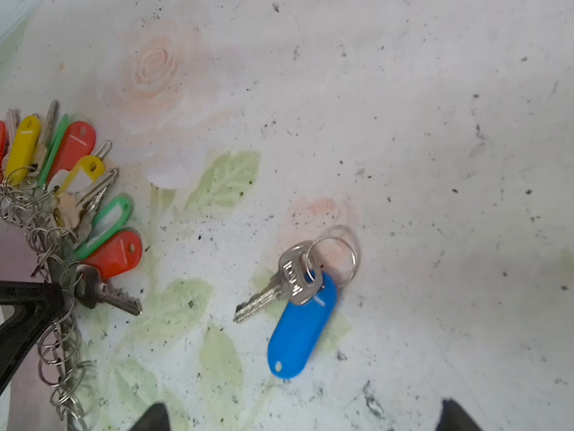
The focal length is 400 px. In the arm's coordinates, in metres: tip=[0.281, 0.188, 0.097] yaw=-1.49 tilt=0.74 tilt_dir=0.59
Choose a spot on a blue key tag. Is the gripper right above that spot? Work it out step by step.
Blue key tag: at (304, 320)
Going straight down, the gripper lands at: (382, 352)
Error right in the picture ~ -0.034 m
Error up in the picture ~ 0.013 m
Picture right, in the arm's axes = (cos(yaw), sin(yaw)) = (cos(-1.49), sin(-1.49)) = (0.081, -0.997)
Picture up, in the arm's axes = (-sin(yaw), cos(yaw)) = (0.997, 0.081)
Move = error right * picture right + error up * picture up = -0.034 * (0.081, -0.997) + 0.013 * (0.997, 0.081) = (0.010, 0.035) m
Goal = tip + move = (0.281, 0.188) + (0.010, 0.035) = (0.291, 0.223) m
Length of the move = sqrt(0.010**2 + 0.035**2) = 0.036 m
Lined up (within 0.02 m)? 0.036 >= 0.02, so no
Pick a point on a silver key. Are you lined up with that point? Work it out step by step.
Silver key: at (94, 290)
Going straight down, the gripper lands at: (382, 352)
Error right in the picture ~ -0.173 m
Error up in the picture ~ 0.023 m
Picture right, in the arm's axes = (cos(yaw), sin(yaw)) = (cos(-1.49), sin(-1.49)) = (0.081, -0.997)
Picture up, in the arm's axes = (-sin(yaw), cos(yaw)) = (0.997, 0.081)
Move = error right * picture right + error up * picture up = -0.173 * (0.081, -0.997) + 0.023 * (0.997, 0.081) = (0.009, 0.174) m
Goal = tip + move = (0.281, 0.188) + (0.009, 0.174) = (0.290, 0.362) m
Length of the move = sqrt(0.009**2 + 0.174**2) = 0.174 m
Lined up (within 0.02 m)? 0.174 >= 0.02, so no
